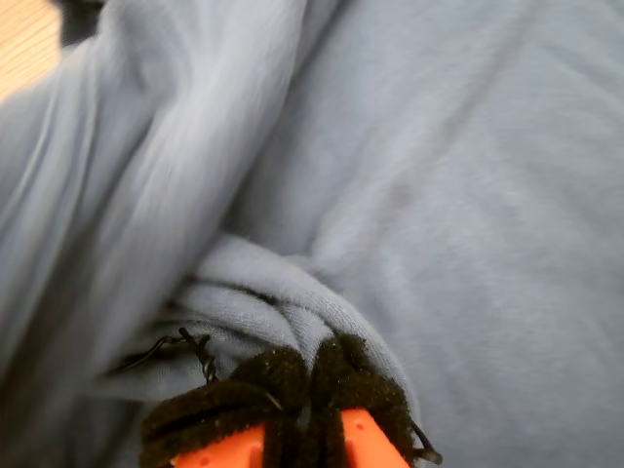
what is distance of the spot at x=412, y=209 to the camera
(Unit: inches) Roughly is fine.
5 in
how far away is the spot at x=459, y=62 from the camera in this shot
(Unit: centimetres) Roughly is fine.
13 cm
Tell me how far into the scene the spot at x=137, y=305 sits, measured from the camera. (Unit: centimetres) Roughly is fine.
12 cm
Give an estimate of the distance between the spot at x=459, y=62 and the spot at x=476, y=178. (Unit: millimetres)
46 mm
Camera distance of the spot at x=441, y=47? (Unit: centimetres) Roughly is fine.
13 cm
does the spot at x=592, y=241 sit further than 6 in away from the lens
No
